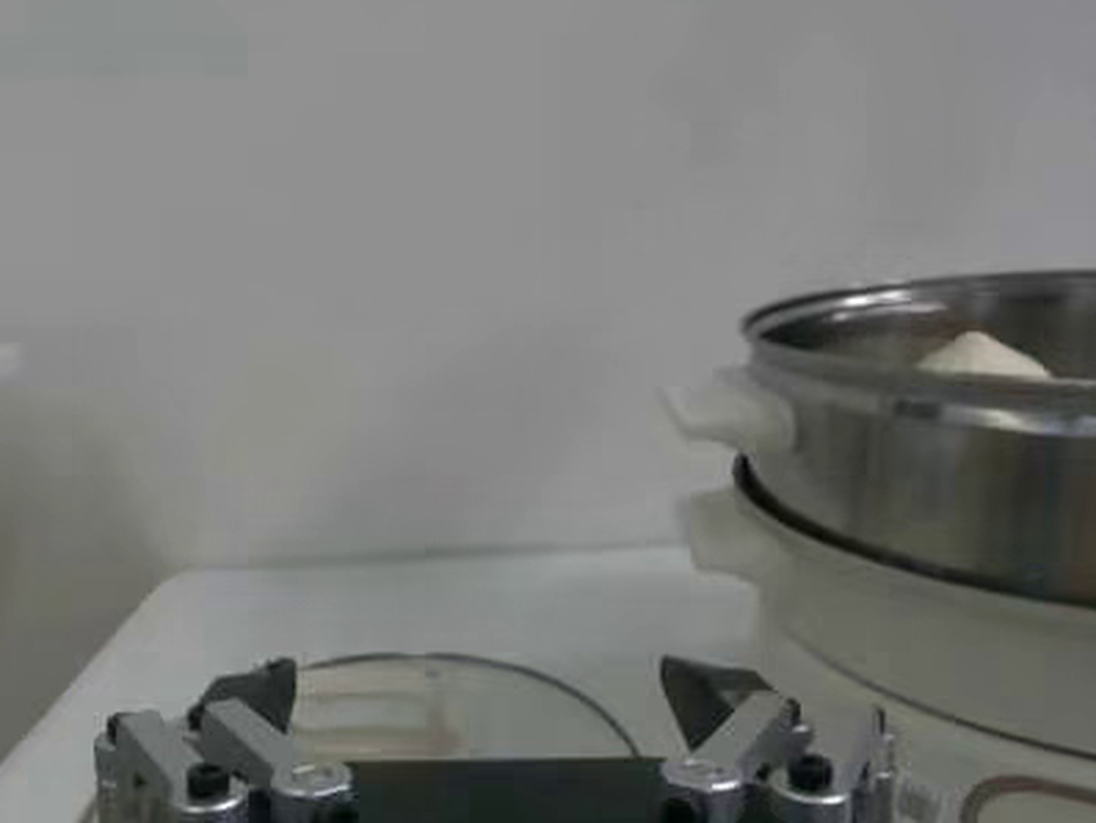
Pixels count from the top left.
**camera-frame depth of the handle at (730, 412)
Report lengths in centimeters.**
37.3 centimeters.

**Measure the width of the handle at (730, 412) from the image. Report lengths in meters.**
0.050 meters.

